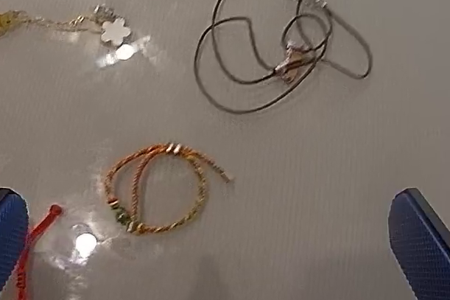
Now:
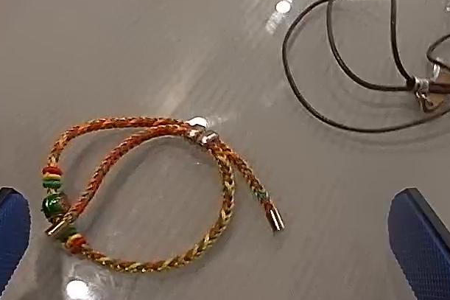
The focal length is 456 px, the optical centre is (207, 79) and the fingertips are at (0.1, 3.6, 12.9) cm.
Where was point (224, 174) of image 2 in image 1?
[193, 164]
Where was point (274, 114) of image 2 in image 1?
[204, 119]
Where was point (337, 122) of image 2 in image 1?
[240, 110]
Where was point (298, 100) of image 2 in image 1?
[214, 105]
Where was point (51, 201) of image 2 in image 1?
[120, 215]
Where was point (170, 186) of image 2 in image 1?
[169, 181]
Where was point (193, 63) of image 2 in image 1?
[149, 104]
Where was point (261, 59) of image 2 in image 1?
[185, 86]
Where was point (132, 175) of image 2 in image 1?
[148, 183]
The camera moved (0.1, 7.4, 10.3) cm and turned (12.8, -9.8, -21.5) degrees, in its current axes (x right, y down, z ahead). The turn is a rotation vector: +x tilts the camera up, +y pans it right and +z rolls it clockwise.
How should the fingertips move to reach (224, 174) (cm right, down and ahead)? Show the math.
Same point in image 1: (193, 164)
Lens distortion: small
With the camera's turn undone = (193, 164) rotated by (-12.8, 9.8, 21.5) degrees = (219, 277)
Shift in y = 277 - 174 = 103 px
Pixels from centre = 277 - 79 = 198 px
Depth = (focal length * move down - pixels from centre * move ahead) / shift = (456 * 7.4 - 198 * 10.3) / 103 = (3374.4 - 2039.4) / 103 = 1335 / 103 = 13.0 cm
Right of the camera = (x - centre x) * depth / focal length = (224 - 207) * 13.0 / 456 = 0.5 cm
Down from the camera = (y - centre y) * depth / focal length = (174 - 79) * 13.0 / 456 = 2.7 cm
From the fingertips = (right, down, depth) - fingertips = (0.5, 2.7, 13.0) - (0.1, 3.6, 12.9) = (0.4, -0.9, 0.1) cm
Would closing now pinch that exact spot? yes
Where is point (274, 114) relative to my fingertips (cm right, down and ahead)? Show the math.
Same point in image 1: (204, 119)
Lens distortion: small
With the camera's turn undone = (204, 119) rotated by (-12.8, 9.8, 21.5) degrees = (248, 235)
Shift in y = 235 - 114 = 121 px
Pixels from centre = 235 - 79 = 156 px
Depth = (focal length * move down - pixels from centre * move ahead) / shift = (456 * 7.4 - 156 * 10.3) / 121 = (3374.4 - 1606.8) / 121 = 1767.6 / 121 = 14.6 cm
Right of the camera = (x - centre x) * depth / focal length = (274 - 207) * 14.6 / 456 = 2.1 cm
Down from the camera = (y - centre y) * depth / focal length = (114 - 79) * 14.6 / 456 = 1.1 cm
From the fingertips = (right, down, depth) - fingertips = (2.1, 1.1, 14.6) - (0.1, 3.6, 12.9) = (2.0, -2.5, 1.7) cm
Would closing now pinch that exact spot? no
